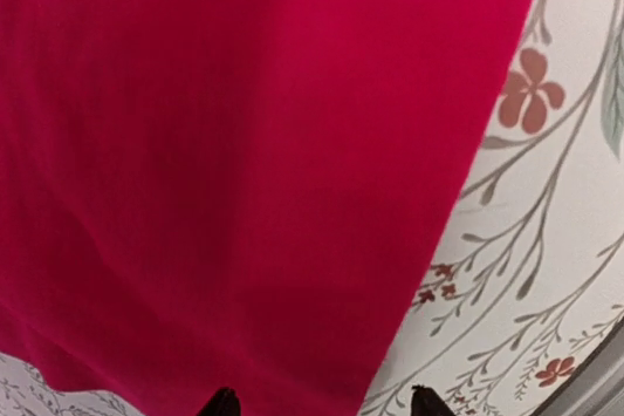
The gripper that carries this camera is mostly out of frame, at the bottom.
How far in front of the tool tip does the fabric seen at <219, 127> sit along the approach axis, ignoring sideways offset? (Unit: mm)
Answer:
Roughly 14 mm.
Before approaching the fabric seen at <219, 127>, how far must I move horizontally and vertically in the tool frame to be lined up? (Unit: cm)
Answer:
2.2 cm to the left, 6.7 cm up.
